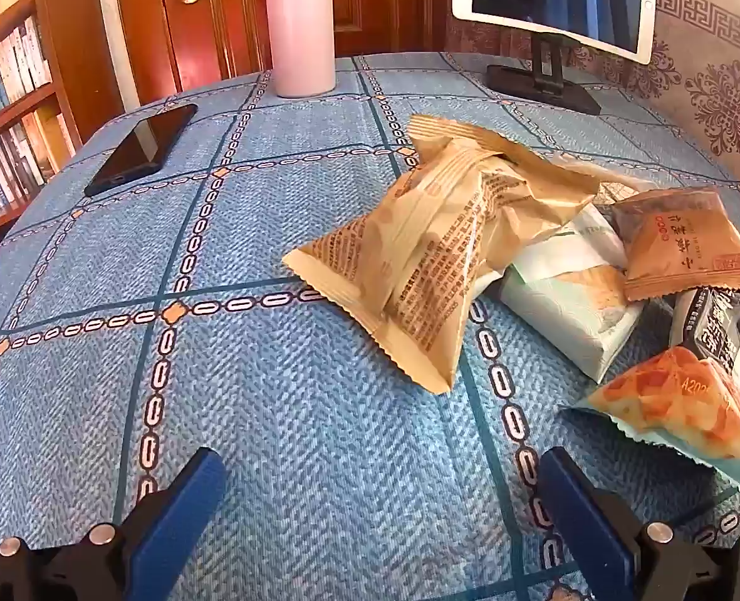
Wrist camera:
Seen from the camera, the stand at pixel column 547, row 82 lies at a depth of 14 inches.
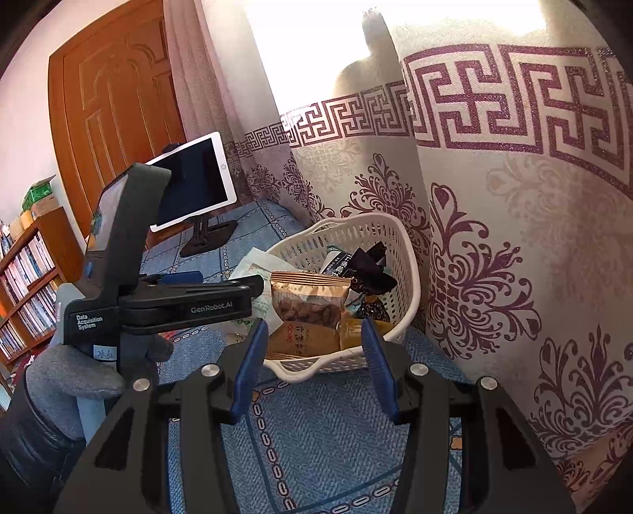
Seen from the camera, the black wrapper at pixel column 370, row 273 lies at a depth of 7 inches.
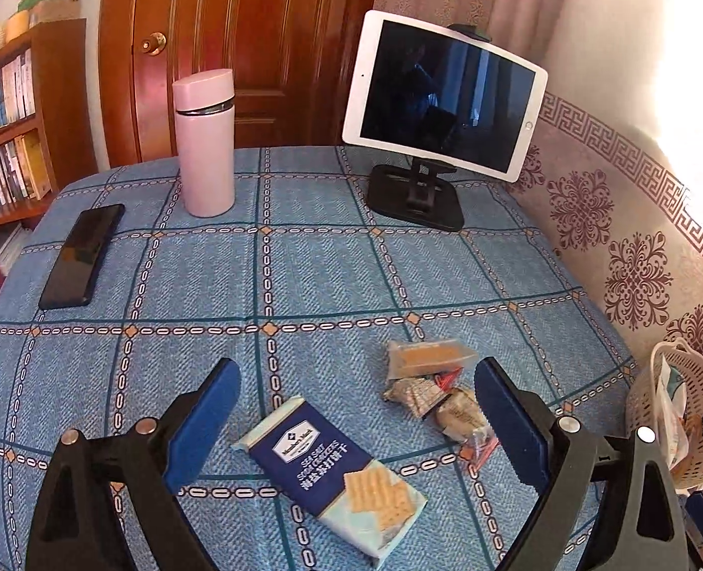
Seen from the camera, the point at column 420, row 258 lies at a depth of 13 inches.
